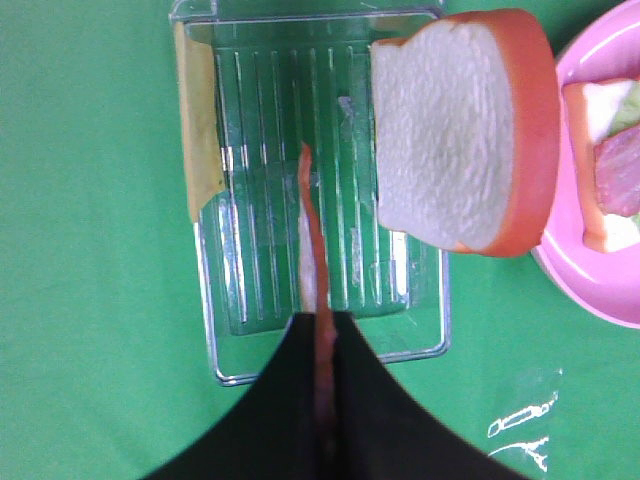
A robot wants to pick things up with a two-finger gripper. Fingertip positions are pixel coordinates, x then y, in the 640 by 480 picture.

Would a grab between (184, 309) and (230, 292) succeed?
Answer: Yes

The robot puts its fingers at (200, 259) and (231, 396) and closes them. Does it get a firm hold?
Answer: Yes

